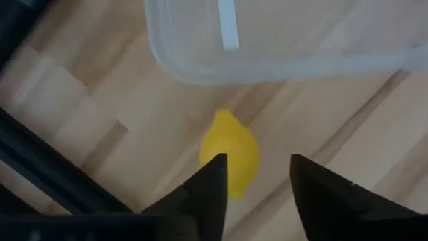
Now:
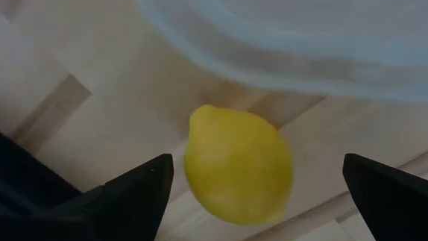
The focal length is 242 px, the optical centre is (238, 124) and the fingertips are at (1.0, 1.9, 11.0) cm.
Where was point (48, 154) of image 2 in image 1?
[102, 175]
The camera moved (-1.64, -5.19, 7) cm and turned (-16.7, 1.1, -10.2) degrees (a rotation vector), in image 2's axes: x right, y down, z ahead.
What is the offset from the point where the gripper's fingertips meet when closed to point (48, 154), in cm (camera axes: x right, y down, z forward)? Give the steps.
In image 1: (102, 175)
Lens distortion: small
Without the rotation = (102, 175) rotated by (16.7, -1.1, 10.2) degrees = (96, 79)
Parallax in y = 79 − 154 = -75 px
Pixels from centre = 79 − 124 = -45 px
Depth = (focal length × move down − pixels from centre × move ahead) ÷ parallax = (242 × (-5.19) − (-45) × 7) ÷ (-75) = (-1255.98 − (-315)) ÷ (-75) = -940.98 ÷ (-75) = 12.5 cm
Right of the camera = (x − centre x) × depth ÷ focal length = (48 − 238) × 12.5 ÷ 242 = -9.8 cm
Down from the camera = (y − centre y) × depth ÷ focal length = (154 − 124) × 12.5 ÷ 242 = 1.5 cm
Offset = (right, down, depth) − fingertips = (-9.8, 1.5, 12.5) − (1.0, 1.9, 11.0) = (-10.8, -0.4, 1.5) cm
If I closed now, would that point be between the fingertips? no
